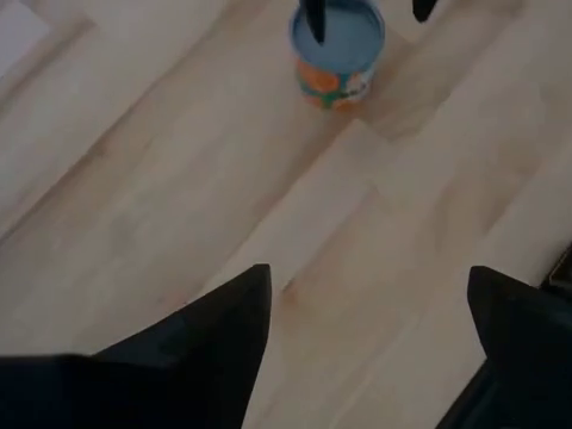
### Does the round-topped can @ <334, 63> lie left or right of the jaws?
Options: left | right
left

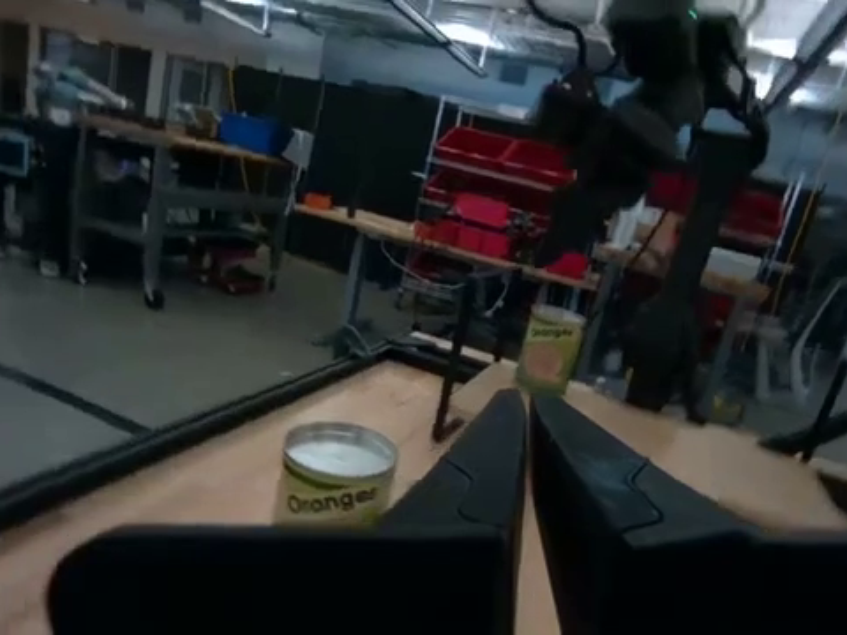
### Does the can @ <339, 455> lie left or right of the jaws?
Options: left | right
left

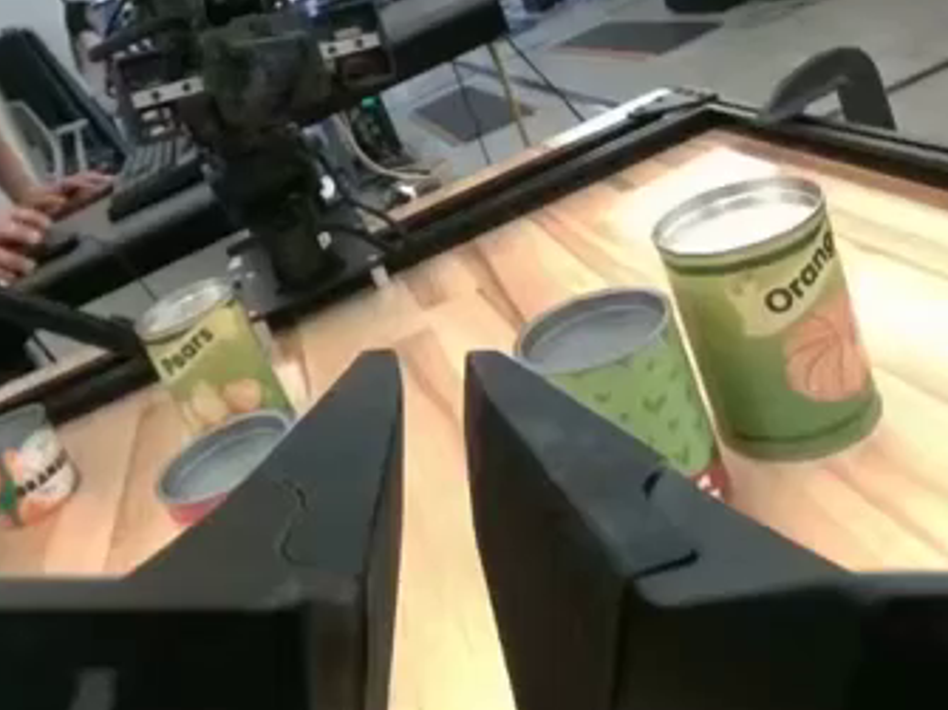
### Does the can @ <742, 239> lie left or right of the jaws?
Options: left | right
right

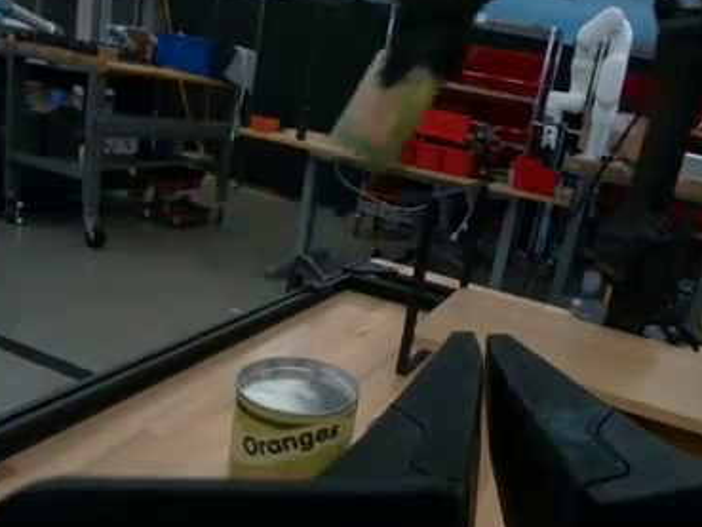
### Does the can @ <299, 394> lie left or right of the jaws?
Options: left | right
left

